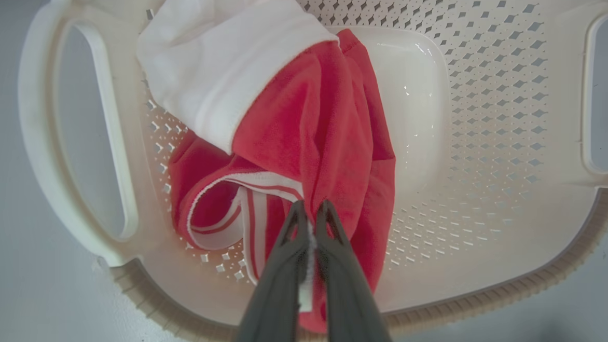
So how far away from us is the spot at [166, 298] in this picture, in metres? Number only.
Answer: 0.148
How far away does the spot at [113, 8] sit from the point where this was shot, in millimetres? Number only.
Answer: 127
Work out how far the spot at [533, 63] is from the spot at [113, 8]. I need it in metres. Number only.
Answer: 0.254
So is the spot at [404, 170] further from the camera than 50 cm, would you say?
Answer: No
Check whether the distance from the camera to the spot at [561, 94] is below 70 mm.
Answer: No
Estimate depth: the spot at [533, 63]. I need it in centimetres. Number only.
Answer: 15.6
